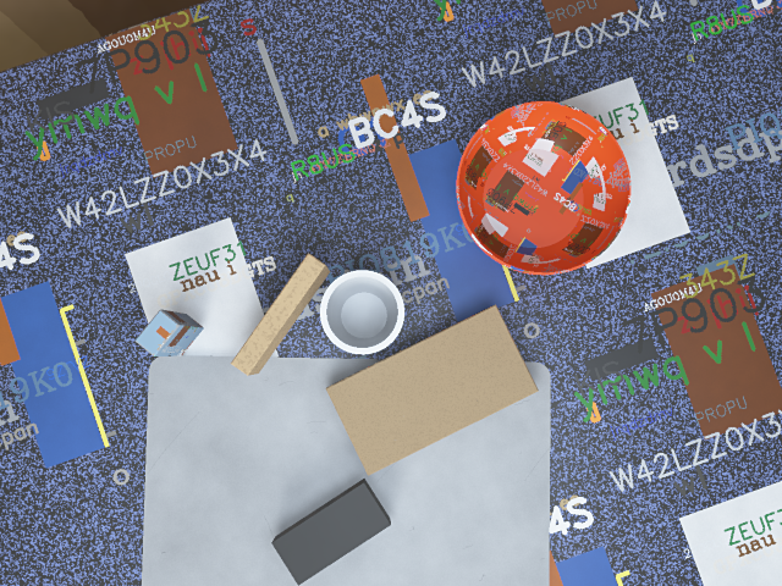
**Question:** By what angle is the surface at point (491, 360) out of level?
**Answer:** Approx. 0 deg.

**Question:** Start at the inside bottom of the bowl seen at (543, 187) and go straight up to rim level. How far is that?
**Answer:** Approx. 4.5 centimeters.

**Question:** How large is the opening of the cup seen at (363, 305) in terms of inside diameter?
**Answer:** Approx. 4.8 centimeters.

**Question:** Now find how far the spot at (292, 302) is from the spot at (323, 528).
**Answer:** Approx. 16.2 centimeters.

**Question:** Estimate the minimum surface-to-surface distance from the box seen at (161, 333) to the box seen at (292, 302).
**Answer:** Approx. 3.8 centimeters.

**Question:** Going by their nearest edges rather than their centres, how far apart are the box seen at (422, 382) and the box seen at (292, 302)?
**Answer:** Approx. 4.7 centimeters.

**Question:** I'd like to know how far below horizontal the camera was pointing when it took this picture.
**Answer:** Approx. 86 deg.

